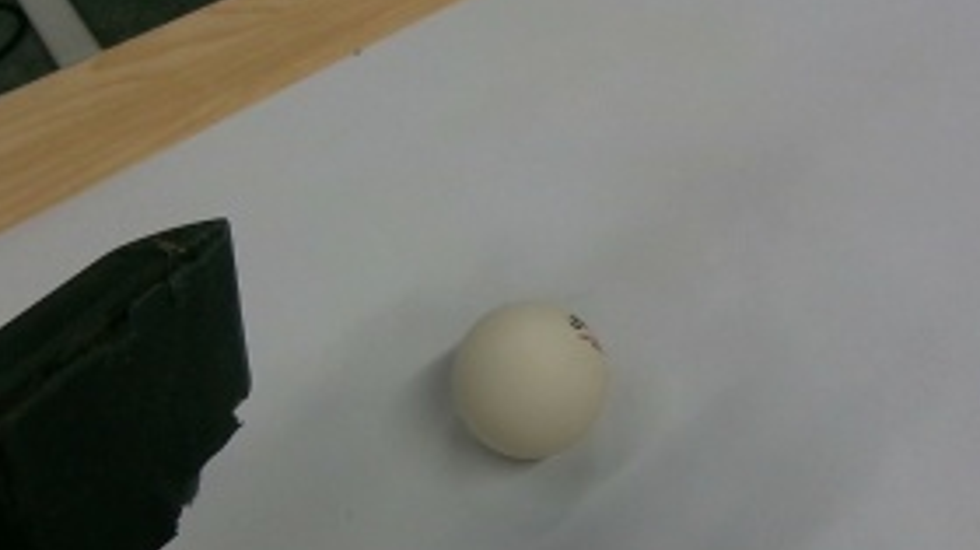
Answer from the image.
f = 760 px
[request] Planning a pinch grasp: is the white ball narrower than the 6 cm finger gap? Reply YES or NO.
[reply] YES
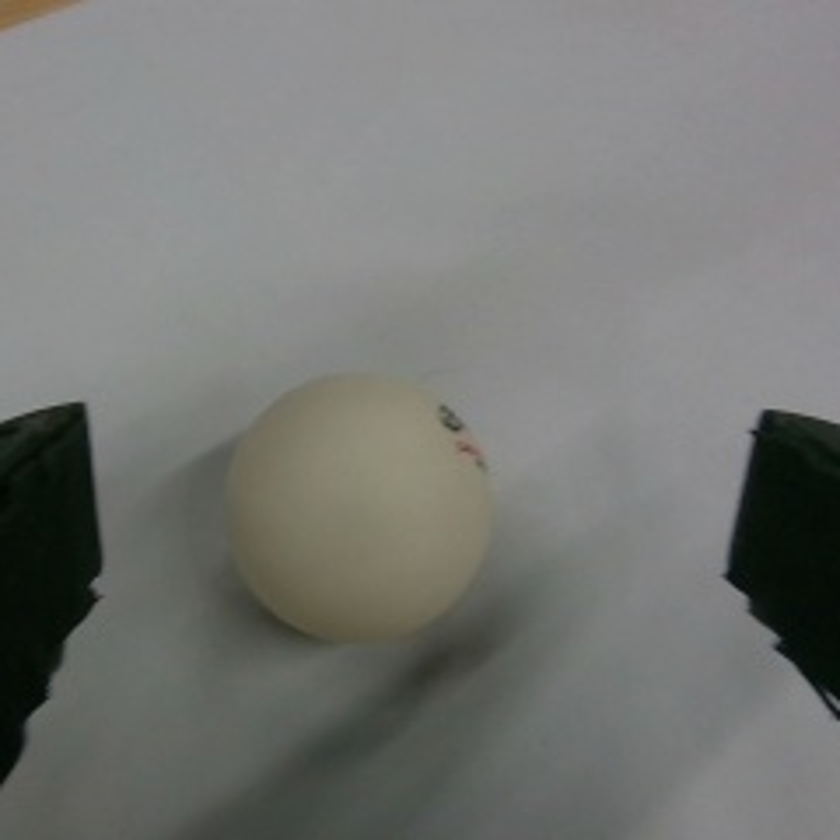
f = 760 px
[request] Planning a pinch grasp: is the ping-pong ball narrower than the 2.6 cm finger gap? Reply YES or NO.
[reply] NO
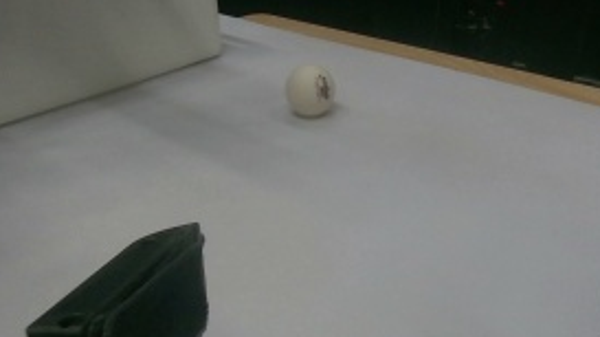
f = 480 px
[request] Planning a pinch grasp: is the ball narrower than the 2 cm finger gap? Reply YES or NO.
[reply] NO
